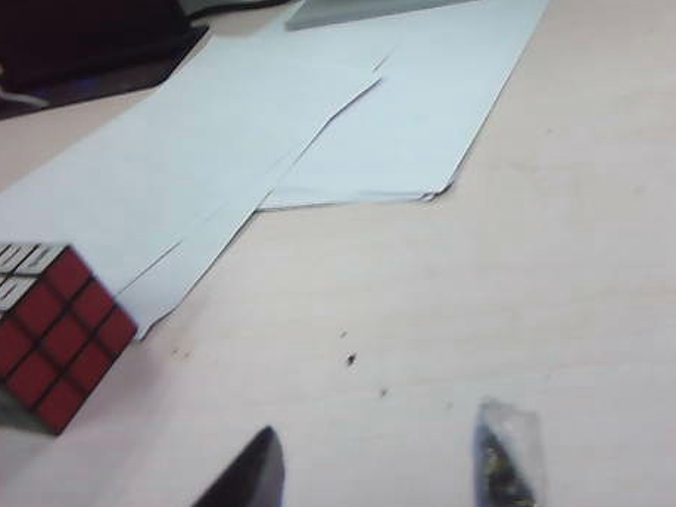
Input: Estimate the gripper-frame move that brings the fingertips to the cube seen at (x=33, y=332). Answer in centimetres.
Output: In the end effector's own frame, reaching the cube seen at (x=33, y=332) takes a move of 16 centimetres to the left, 12 centimetres down and 13 centimetres forward.
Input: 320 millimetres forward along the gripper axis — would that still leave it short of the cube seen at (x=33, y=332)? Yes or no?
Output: No.
